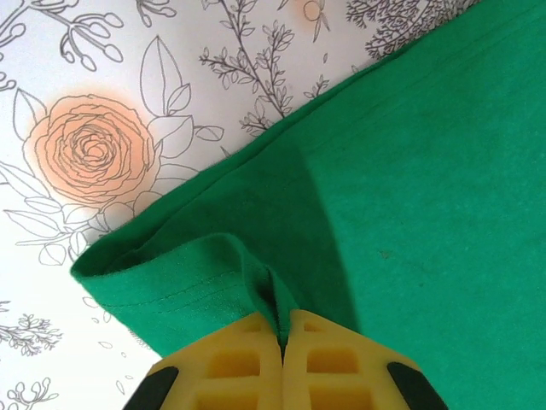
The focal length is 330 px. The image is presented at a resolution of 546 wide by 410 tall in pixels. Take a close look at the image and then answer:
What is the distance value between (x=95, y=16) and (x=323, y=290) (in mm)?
141

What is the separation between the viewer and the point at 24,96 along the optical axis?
0.105 metres

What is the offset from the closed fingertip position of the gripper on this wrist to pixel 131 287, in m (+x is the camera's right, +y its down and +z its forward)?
(-0.053, -0.006, 0.023)

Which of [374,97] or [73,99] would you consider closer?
[73,99]

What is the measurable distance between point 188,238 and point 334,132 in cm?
7.4

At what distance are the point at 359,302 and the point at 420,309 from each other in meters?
0.038

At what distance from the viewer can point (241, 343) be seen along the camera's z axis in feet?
0.239

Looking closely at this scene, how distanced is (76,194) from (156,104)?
0.043 metres

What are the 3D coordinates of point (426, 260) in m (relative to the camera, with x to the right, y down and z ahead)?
(0.078, 0.028, 0.172)

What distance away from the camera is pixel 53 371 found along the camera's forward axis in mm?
135

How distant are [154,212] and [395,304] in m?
0.129

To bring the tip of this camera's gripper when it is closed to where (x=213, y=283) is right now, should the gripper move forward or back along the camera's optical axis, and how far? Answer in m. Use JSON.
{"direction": "forward", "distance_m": 0.027}

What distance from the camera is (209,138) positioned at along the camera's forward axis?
0.411 feet

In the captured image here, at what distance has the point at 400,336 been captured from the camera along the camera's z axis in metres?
0.181

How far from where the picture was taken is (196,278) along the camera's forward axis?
4.70 inches

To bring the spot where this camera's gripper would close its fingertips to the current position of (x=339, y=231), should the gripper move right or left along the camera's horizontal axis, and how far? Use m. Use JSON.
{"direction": "right", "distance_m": 0.028}

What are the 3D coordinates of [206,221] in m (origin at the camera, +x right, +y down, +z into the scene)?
(-0.028, 0.006, 0.133)

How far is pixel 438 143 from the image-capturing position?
15.4cm

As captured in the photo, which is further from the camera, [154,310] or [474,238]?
[474,238]

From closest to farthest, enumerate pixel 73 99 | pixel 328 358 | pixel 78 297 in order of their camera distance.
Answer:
pixel 328 358 < pixel 73 99 < pixel 78 297

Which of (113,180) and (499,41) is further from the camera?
(499,41)

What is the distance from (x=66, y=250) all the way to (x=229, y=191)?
2.53 inches

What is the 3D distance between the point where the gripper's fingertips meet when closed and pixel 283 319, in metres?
0.012

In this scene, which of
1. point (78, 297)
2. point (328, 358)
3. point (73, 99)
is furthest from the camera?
point (78, 297)

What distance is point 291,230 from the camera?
0.479 feet

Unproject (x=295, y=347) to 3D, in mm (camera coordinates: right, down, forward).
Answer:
(4, 30, 71)

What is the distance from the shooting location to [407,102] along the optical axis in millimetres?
144
